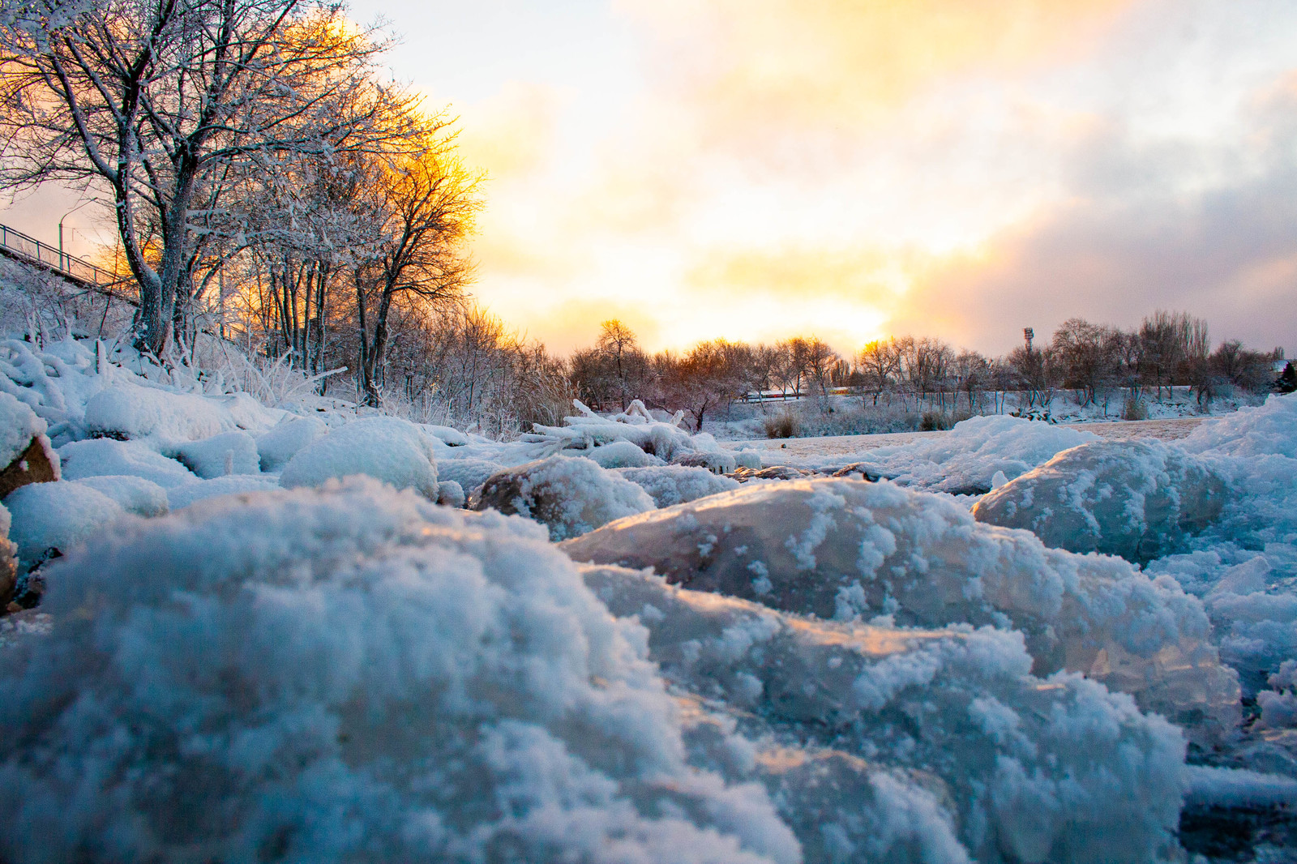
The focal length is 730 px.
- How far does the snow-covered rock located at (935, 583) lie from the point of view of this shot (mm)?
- It's 696 mm away.
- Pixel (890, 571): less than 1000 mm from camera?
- Yes
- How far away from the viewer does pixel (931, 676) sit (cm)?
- Somewhere near 62.6 cm.
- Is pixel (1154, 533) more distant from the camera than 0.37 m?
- Yes
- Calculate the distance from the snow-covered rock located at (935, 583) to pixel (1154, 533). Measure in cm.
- Around 40.7 cm, point to point.
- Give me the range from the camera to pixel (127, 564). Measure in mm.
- That's 562 mm.
